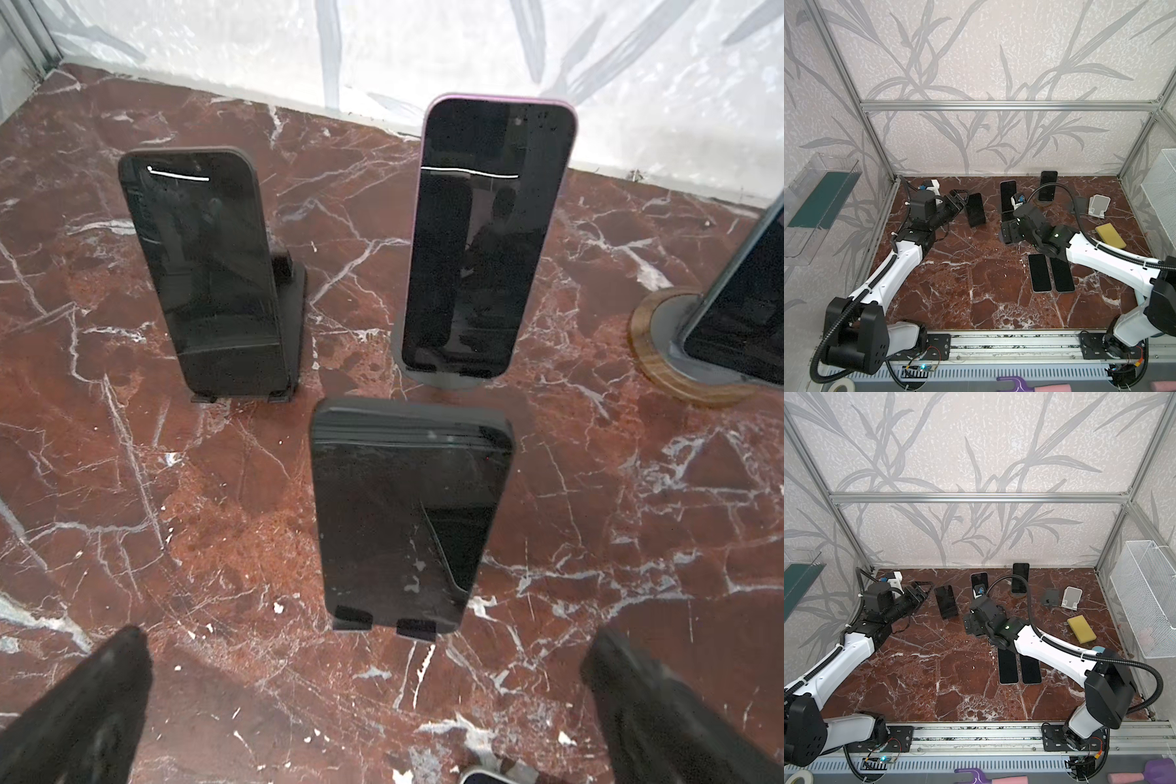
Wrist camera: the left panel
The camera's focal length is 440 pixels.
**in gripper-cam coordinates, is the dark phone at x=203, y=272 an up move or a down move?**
To line up on the dark phone at x=203, y=272, the camera view shows the gripper should go up.

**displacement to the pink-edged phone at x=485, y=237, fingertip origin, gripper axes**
Using the gripper's own axes, the move from the fingertips to the pink-edged phone at x=485, y=237 is 7 cm right, 5 cm up and 19 cm forward.

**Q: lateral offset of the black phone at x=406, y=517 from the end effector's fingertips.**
Relative to the jaws, the side-to-side position of the black phone at x=406, y=517 is 2 cm right.

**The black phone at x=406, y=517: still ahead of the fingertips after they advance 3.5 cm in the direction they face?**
Yes

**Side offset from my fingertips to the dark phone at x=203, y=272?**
To line the gripper up with the dark phone at x=203, y=272, it needs to move 9 cm left.

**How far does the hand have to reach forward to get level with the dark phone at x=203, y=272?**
Along where the gripper points, the separation between its tips and the dark phone at x=203, y=272 is 20 cm.

